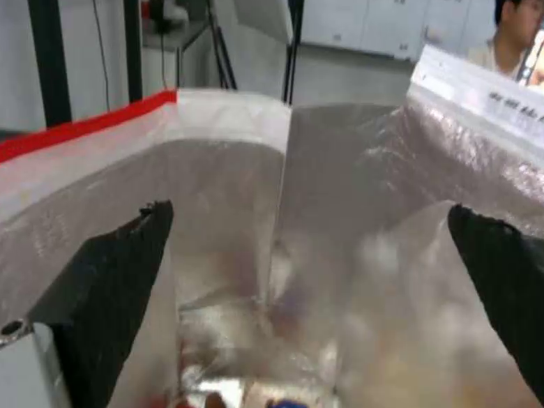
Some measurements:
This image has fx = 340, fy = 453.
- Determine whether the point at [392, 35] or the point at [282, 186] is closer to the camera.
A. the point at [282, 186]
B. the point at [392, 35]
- A. the point at [282, 186]
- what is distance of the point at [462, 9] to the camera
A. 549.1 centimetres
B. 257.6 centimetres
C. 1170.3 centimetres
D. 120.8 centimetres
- B. 257.6 centimetres
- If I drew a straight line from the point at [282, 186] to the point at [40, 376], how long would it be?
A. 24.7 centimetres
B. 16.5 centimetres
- A. 24.7 centimetres
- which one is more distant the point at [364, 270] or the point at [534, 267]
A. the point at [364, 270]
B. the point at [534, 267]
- A. the point at [364, 270]
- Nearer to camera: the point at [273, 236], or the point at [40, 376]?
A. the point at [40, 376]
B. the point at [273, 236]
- A. the point at [40, 376]
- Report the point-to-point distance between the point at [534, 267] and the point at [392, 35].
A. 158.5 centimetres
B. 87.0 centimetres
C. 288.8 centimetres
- C. 288.8 centimetres
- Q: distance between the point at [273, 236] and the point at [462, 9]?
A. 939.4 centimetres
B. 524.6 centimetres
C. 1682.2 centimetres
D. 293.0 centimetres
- D. 293.0 centimetres
